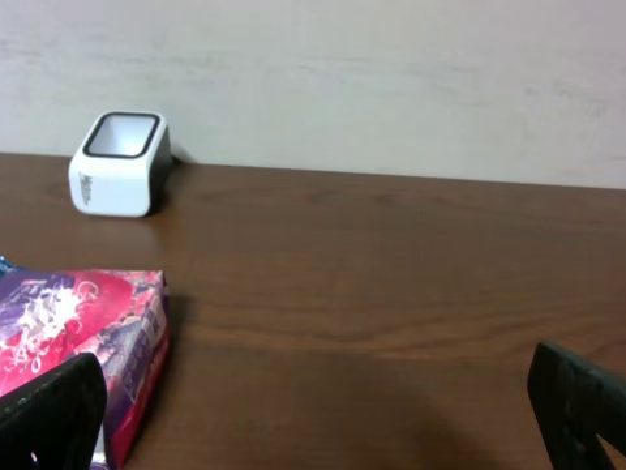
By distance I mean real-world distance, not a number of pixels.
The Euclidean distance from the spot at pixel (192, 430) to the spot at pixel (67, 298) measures 115 millimeters.
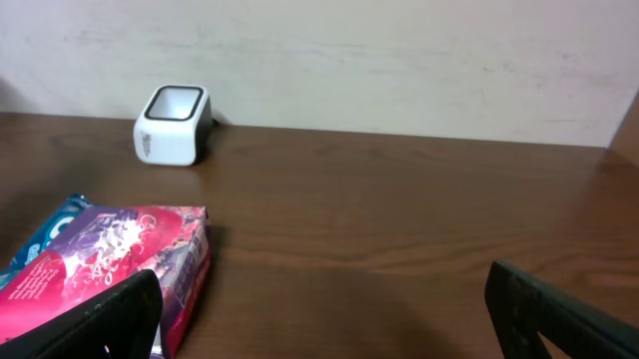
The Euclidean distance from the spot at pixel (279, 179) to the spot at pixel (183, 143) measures 143 millimeters.
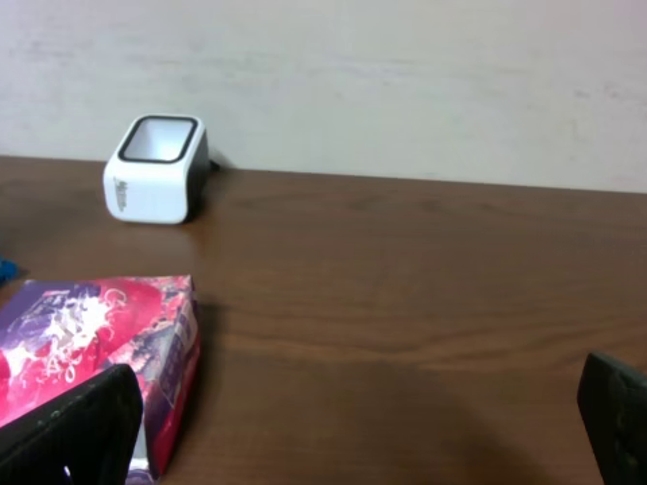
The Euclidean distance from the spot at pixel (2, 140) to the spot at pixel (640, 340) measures 792 millimeters.
